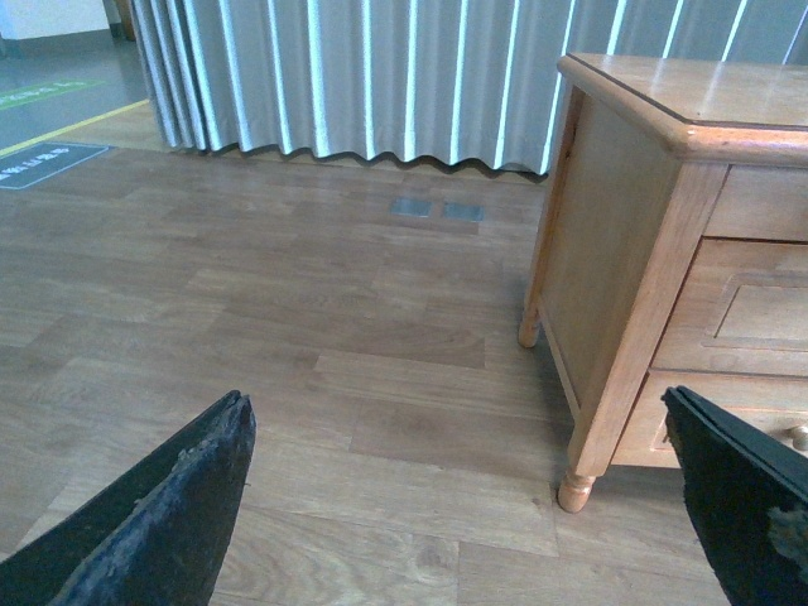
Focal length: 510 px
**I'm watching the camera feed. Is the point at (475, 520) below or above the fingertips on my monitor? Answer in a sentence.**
In the camera image, the point at (475, 520) is below the fingertips.

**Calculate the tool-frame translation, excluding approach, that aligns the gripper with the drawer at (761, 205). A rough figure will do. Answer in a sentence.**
The sideways and vertical offset from the gripper's axis to the drawer at (761, 205) is 28 cm right and 6 cm down.

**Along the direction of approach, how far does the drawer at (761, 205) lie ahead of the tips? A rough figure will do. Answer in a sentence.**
The forward distance from the fingertips along the gripper's axis to the drawer at (761, 205) is 31 cm.

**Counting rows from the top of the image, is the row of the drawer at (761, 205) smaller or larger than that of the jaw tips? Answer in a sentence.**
The row number is smaller for the drawer at (761, 205).

